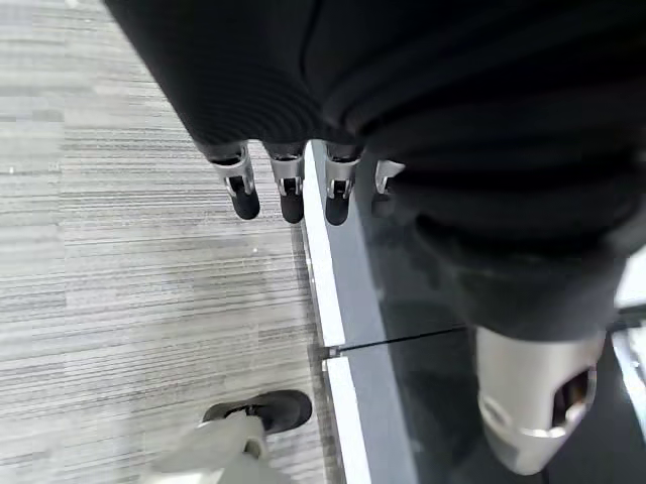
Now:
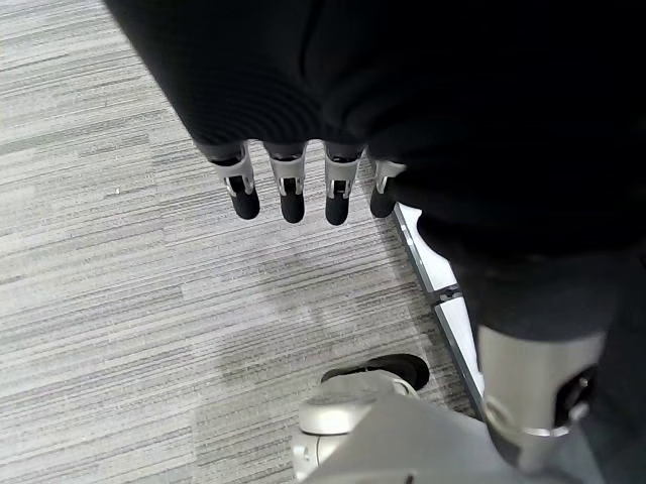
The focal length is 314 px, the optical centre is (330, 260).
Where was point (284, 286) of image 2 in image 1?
[185, 310]
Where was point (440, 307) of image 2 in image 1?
[326, 363]
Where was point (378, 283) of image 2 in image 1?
[284, 320]
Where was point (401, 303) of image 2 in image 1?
[302, 342]
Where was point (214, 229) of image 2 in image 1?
[119, 235]
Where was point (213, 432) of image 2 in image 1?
[74, 459]
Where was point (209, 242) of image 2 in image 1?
[110, 248]
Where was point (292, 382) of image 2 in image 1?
[173, 414]
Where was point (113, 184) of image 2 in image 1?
[7, 161]
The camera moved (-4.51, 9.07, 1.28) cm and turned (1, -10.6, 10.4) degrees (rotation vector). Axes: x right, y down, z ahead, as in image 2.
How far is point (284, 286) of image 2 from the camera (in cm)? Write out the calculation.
In image 1: (185, 310)
Lens distortion: small
Without the rotation = (185, 310) rotated by (-1, 10.6, -10.4) degrees = (261, 331)
Disparity in y = 331 - 286 = 45 px
Pixels from centre = 331 - 260 = 71 px
Depth = (focal length × move down - pixels from centre × move ahead) / disparity = (314 × 9.07 - 71 × 1.28) / 45 = (2847.98 - 90.88) / 45 = 2757.1 / 45 = 61.3 cm
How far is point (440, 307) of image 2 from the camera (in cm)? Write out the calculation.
In image 1: (326, 363)
Lens distortion: small
Without the rotation = (326, 363) rotated by (-1, 10.6, -10.4) degrees = (404, 365)
Disparity in y = 365 - 307 = 58 px
Pixels from centre = 365 - 260 = 105 px
Depth = (focal length × move down - pixels from centre × move ahead) / disparity = (314 × 9.07 - 105 × 1.28) / 58 = (2847.98 - 134.4) / 58 = 2713.58 / 58 = 46.8 cm
